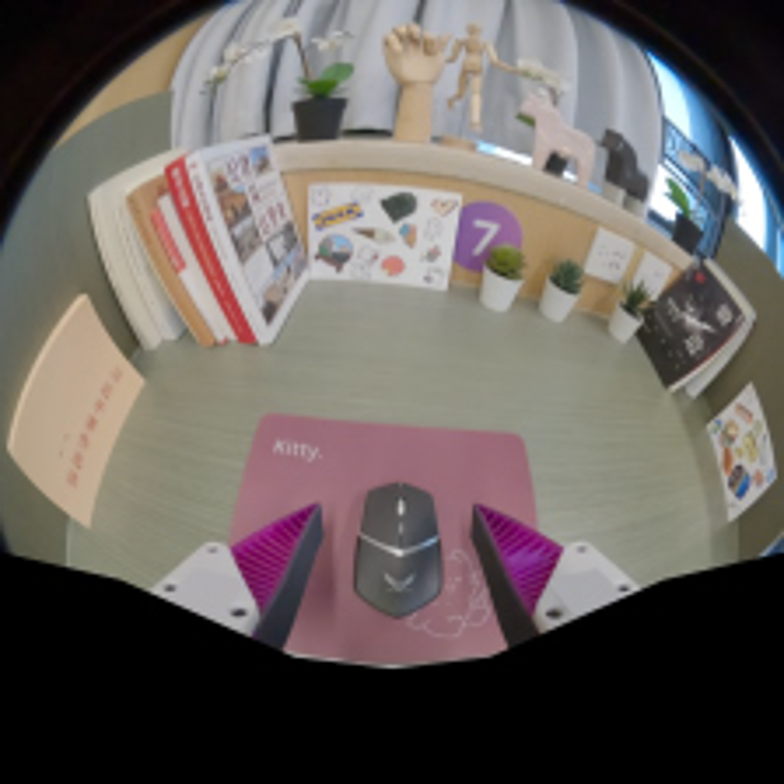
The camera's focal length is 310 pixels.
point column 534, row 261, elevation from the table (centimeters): 6.8
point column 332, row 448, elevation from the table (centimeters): 0.0
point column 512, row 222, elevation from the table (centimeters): 12.5
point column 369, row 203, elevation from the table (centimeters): 12.2
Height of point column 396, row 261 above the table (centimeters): 3.7
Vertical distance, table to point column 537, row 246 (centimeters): 9.6
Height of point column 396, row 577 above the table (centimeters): 3.7
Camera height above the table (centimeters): 25.0
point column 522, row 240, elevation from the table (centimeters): 9.9
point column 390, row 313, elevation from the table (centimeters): 0.0
